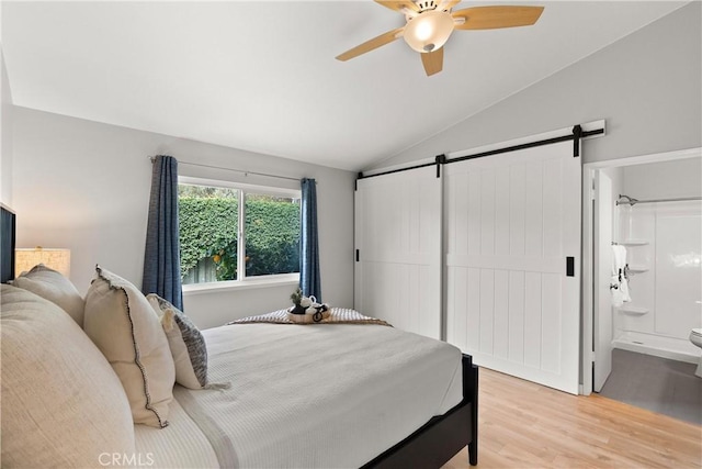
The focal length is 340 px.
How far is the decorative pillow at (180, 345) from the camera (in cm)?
139.2
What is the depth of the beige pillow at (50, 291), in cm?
118.8
